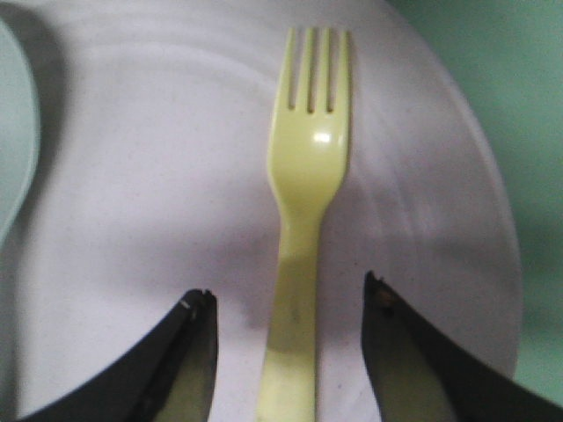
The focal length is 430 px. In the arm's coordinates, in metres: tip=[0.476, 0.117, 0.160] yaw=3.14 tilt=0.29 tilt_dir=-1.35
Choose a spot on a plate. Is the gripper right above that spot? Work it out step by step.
Plate: pixel (153, 208)
Where the gripper would land: (293, 293)
Gap right in the image ≈ -0.047 m
Gap up in the image ≈ 0.028 m
Image right, in the arm's axes = (cos(yaw), sin(yaw)) = (cos(3.14), sin(3.14)) = (-1.000, 0.002)
Image up, in the arm's axes = (-sin(yaw), cos(yaw)) = (-0.002, -1.000)
Move = gap right · image right + gap up · image up = -0.047 · (-1.000, 0.002) + 0.028 · (-0.002, -1.000) = (0.047, -0.028) m
Goal = tip + move = (0.476, 0.117) + (0.047, -0.028) = (0.523, 0.089) m
Length of the move = √(0.047² + (-0.028)²) = 0.055 m
Lined up (within 0.02 m)? 0.055 ≥ 0.02, so no
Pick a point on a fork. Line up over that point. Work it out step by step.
Fork: pixel (308, 149)
Where the gripper would land: (293, 293)
Gap right in the image ≈ 0.006 m
Gap up in the image ≈ 0.046 m
Image right, in the arm's axes = (cos(yaw), sin(yaw)) = (cos(3.14), sin(3.14)) = (-1.000, 0.002)
Image up, in the arm's axes = (-sin(yaw), cos(yaw)) = (-0.002, -1.000)
Move = gap right · image right + gap up · image up = 0.006 · (-1.000, 0.002) + 0.046 · (-0.002, -1.000) = (-0.006, -0.046) m
Goal = tip + move = (0.476, 0.117) + (-0.006, -0.046) = (0.470, 0.071) m
Length of the move = √((-0.006)² + (-0.046)²) = 0.046 m
Lined up before the move (within 0.02 m)? 0.046 ≥ 0.02, so no
